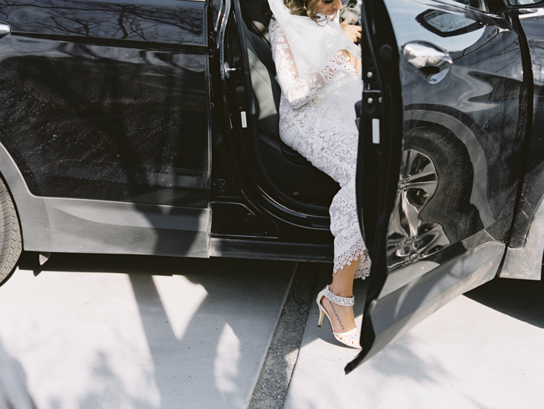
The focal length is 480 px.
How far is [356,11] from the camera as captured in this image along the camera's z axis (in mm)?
2275

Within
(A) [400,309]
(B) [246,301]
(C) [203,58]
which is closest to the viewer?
(A) [400,309]

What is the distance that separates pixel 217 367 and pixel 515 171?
124 centimetres

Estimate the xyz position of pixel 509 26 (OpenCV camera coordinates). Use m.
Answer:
(0.81, -0.61, 1.62)

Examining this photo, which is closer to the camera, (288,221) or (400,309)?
(400,309)

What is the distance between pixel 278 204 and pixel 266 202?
5 centimetres

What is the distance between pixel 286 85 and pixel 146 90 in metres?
0.53

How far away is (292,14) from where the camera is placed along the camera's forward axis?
1.85 meters

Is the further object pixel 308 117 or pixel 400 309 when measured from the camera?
pixel 308 117

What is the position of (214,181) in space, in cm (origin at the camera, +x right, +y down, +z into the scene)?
(-23, -9, 192)

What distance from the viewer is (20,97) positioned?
5.82ft

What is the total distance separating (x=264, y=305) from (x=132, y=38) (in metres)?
1.23

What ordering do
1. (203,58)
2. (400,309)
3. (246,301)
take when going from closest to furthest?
(400,309)
(203,58)
(246,301)

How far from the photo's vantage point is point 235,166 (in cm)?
191

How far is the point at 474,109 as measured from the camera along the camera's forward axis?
143 cm

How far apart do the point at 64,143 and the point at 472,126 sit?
1.46 metres

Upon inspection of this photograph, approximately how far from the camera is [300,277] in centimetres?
241

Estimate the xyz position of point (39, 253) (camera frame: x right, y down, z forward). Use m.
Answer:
(-1.02, 0.22, 2.08)

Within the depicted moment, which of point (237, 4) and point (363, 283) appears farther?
point (363, 283)

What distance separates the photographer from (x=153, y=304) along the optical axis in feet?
6.95

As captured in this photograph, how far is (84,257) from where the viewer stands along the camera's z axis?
2549 mm

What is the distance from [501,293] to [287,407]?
1295mm

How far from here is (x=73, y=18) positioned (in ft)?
5.67
